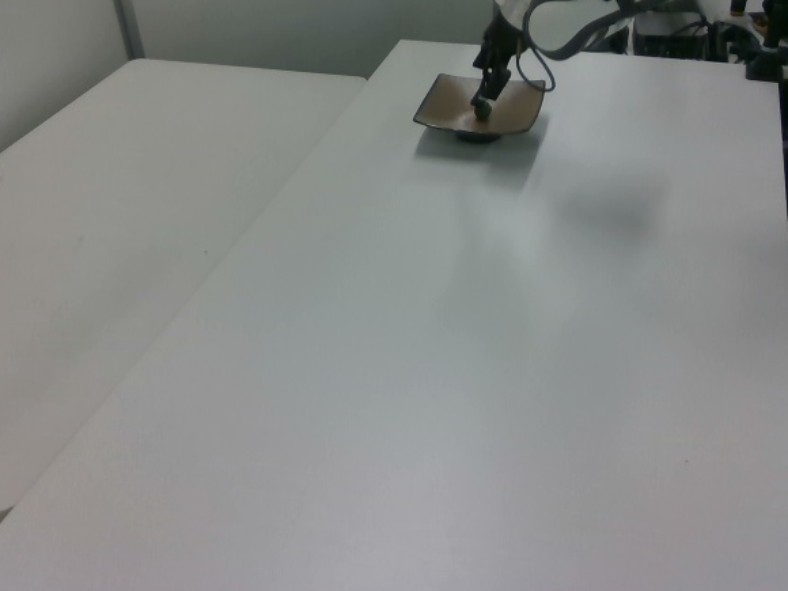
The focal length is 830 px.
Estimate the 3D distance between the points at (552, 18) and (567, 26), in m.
0.024
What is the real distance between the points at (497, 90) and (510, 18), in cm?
12.3
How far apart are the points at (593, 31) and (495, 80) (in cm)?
24.8
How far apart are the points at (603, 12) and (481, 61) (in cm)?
39.0
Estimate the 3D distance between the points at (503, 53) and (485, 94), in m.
0.071
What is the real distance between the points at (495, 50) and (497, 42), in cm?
3.6
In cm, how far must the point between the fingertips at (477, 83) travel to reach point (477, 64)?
4.3
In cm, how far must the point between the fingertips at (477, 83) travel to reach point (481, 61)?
4.5
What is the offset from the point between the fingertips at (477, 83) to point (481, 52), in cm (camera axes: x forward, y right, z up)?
-0.5, 0.6, 5.4
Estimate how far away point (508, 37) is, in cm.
131.4
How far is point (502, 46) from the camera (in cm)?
133.2
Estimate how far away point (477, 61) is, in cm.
146.7
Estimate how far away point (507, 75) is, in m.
1.337
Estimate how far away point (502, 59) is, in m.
1.351
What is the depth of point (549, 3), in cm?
113.2
